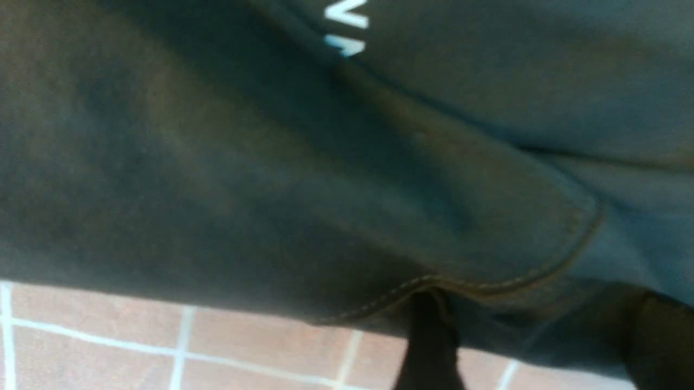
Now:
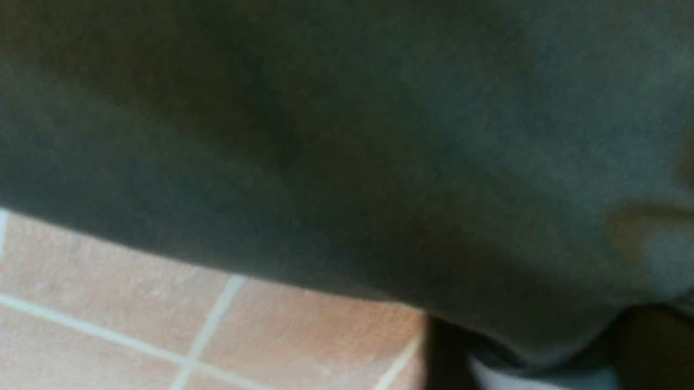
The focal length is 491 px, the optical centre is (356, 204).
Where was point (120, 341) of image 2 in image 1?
out of view
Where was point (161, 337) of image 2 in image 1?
out of view
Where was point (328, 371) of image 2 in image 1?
out of view
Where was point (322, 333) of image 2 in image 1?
out of view
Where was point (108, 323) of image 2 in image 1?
out of view
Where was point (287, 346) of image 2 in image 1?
out of view
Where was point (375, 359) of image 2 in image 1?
out of view
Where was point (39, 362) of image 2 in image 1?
out of view
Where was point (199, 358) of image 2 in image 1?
out of view
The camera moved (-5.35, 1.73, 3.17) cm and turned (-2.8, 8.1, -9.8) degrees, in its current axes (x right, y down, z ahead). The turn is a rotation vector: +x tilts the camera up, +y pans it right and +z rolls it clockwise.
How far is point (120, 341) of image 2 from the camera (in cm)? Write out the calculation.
In image 1: out of view, so can't triangulate
Depth ≈ 11.5 cm
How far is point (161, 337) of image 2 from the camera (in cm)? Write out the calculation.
In image 1: out of view, so can't triangulate
Depth ≈ 11.6 cm
